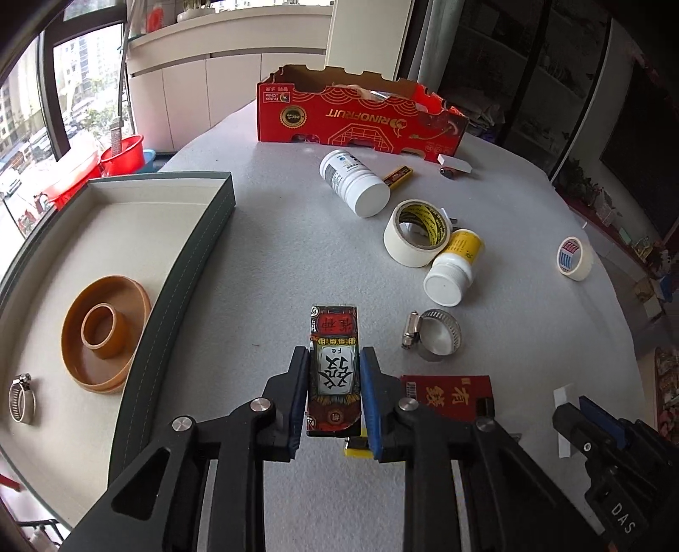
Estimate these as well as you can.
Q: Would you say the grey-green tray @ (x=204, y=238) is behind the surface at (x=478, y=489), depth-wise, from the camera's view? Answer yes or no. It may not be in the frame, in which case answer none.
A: Yes.
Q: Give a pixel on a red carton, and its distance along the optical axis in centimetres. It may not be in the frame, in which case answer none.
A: (x=361, y=119), 28.8cm
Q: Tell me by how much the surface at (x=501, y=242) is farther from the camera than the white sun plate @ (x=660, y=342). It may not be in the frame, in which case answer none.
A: none
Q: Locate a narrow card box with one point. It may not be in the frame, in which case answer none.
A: (x=335, y=323)
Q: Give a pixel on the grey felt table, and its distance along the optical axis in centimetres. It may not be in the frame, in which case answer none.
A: (x=276, y=255), 19.6cm
